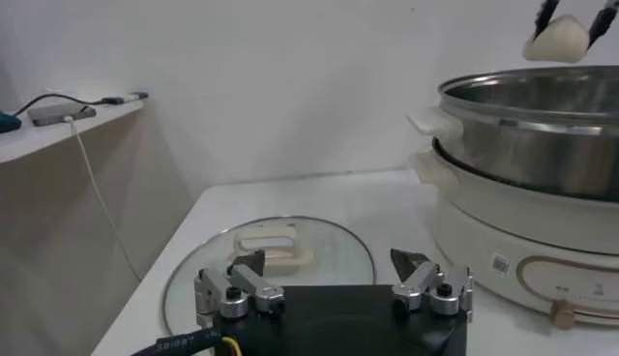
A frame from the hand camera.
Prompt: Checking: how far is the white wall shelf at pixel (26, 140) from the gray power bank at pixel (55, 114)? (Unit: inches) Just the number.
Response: 3.8

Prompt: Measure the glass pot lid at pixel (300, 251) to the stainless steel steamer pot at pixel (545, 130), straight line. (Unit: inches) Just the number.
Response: 12.0

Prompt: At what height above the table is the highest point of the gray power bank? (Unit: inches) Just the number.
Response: 9.0

